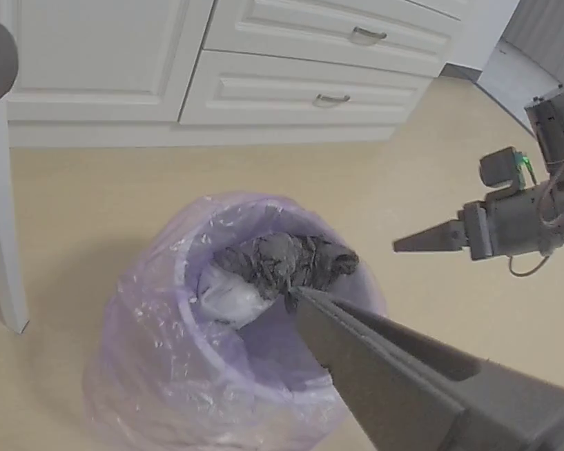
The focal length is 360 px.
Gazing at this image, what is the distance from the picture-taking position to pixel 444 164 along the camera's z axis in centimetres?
134.3

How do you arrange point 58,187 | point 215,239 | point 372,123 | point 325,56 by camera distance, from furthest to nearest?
point 372,123 > point 325,56 > point 58,187 > point 215,239

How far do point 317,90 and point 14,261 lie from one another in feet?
2.457

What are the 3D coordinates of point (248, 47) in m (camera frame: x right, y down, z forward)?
(-0.048, -0.337, 0.643)

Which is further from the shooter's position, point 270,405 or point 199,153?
point 199,153

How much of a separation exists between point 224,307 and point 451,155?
1307mm

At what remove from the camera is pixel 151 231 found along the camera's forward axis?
62.9 cm

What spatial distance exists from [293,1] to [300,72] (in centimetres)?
18.3

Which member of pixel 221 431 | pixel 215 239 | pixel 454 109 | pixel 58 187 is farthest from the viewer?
pixel 454 109

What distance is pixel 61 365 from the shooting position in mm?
427

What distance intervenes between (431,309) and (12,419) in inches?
31.45

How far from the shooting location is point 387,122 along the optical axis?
114.5 centimetres

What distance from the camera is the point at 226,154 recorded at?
0.854 meters

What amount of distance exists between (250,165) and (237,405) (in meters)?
0.641

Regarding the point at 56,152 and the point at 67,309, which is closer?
the point at 67,309

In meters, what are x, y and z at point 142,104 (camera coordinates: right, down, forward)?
(-0.262, -0.231, 0.630)

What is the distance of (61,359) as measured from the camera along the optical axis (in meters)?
0.431

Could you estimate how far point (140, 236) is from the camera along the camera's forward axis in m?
0.611

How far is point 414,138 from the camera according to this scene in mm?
1371

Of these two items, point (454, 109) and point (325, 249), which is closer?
point (325, 249)

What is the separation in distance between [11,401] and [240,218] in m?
0.375

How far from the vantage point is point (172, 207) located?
26.93 inches

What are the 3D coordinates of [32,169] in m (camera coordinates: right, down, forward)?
(-0.465, -0.087, 0.564)
